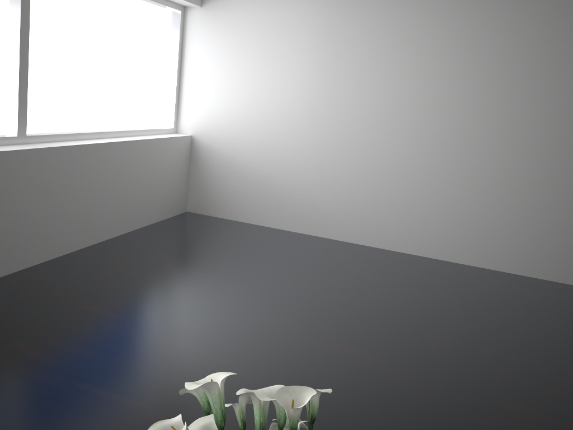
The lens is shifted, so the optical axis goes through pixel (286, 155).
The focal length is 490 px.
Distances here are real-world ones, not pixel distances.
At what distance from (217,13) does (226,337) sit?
11.6ft

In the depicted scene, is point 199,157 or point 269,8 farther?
point 199,157

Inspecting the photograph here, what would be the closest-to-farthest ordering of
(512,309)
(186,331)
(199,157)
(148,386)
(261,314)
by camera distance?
(148,386) < (186,331) < (261,314) < (512,309) < (199,157)

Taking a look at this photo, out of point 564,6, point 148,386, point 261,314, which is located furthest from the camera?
point 564,6

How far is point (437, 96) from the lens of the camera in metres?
4.56

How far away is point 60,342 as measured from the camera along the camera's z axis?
2608 millimetres

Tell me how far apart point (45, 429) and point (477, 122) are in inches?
155

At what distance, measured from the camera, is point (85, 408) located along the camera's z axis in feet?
6.92

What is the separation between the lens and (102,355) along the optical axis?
99.4 inches

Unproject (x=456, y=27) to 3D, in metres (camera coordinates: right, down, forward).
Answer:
(1.54, -1.16, 4.45)

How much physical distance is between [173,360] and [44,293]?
118 centimetres

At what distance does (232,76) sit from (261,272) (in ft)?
7.44

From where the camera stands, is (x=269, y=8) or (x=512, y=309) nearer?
(x=512, y=309)

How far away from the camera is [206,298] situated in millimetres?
3334

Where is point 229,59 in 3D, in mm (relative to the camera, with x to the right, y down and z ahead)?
(-612, -1032, 5256)

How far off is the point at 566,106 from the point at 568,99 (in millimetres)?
63

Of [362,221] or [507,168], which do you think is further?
[362,221]

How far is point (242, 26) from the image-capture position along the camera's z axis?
517 cm

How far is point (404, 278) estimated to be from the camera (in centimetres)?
408

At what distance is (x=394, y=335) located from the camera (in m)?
3.05

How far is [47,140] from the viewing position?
3846 millimetres

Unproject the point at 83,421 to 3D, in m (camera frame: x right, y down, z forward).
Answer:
(-0.84, 1.09, 2.03)

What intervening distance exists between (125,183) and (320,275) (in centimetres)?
196
